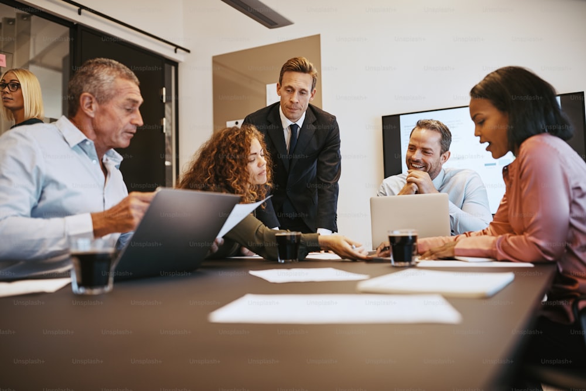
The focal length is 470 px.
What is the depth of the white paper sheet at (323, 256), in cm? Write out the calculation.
Opposite edges: (305, 257), (341, 258)
True span: about 13.6 cm
Span in the image = sqrt((341 - 305)^2 + (258 - 257)^2) = 36 px
Depth = focal length * true span / span in the image = 470 * 13.6 / 36 = 177.6 cm
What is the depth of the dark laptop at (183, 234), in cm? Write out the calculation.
Opposite edges: (114, 281), (238, 197)
True span: about 35.9 cm
Span in the image = sqrt((238 - 114)^2 + (281 - 197)^2) = 150 px
Depth = focal length * true span / span in the image = 470 * 35.9 / 150 = 112.5 cm
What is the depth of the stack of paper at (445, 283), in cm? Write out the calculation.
Opposite edges: (362, 281), (506, 286)
True span: about 27.5 cm
Span in the image = sqrt((506 - 362)^2 + (286 - 281)^2) = 144 px
Depth = focal length * true span / span in the image = 470 * 27.5 / 144 = 89.8 cm
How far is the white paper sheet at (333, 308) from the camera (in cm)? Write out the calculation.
Opposite edges: (210, 313), (459, 313)
True span: about 36.5 cm
Span in the image = 459 - 210 = 249 px
Depth = focal length * true span / span in the image = 470 * 36.5 / 249 = 68.9 cm
